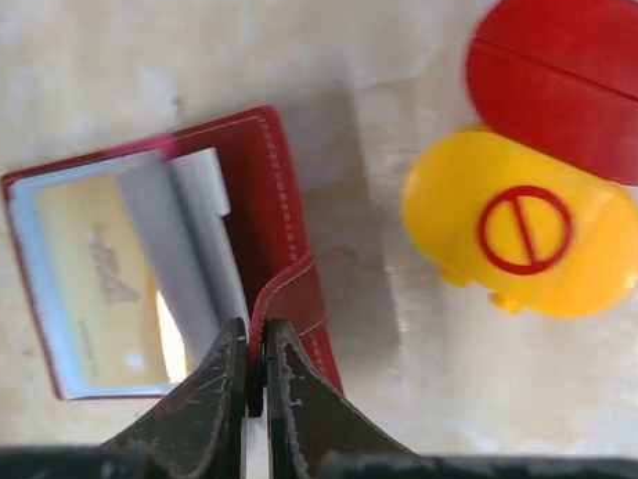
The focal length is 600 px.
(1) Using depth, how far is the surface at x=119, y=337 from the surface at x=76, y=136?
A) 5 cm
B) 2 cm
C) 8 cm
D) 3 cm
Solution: C
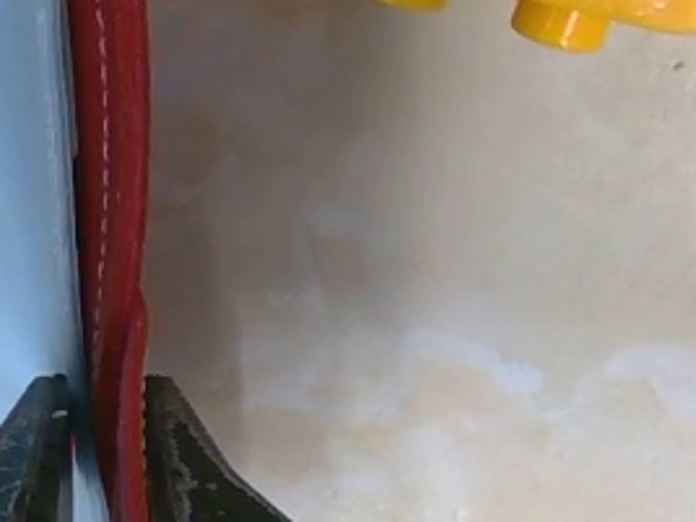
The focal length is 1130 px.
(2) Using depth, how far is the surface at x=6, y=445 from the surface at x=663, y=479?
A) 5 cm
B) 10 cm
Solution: B
